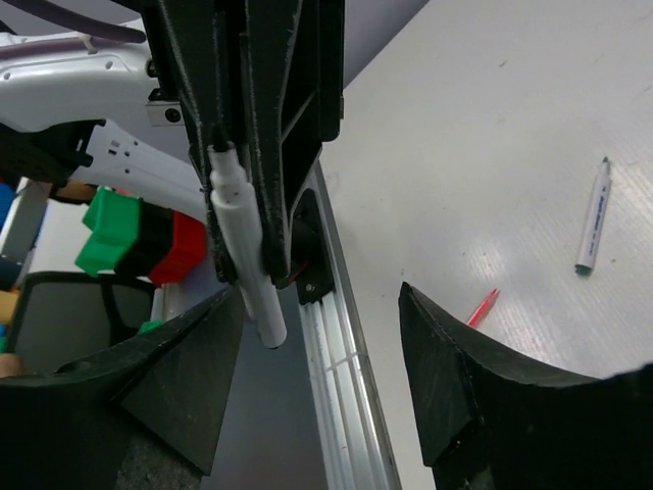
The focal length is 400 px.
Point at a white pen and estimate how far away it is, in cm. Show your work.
Pixel: (588, 250)
Edges: (583, 273), (608, 160)
Span in pixels = √((608 − 583)² + (273 − 160)²) = 116 px
Actual span ≈ 10.8 cm
Distance from the camera = focal length × actual span ÷ span in pixels = 400 × 10.8 ÷ 116 = 37.2 cm
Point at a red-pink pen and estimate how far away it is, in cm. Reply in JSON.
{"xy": [486, 305], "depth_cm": 40.9}
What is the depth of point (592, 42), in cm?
41.5
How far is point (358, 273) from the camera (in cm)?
55.8
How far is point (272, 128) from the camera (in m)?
0.106
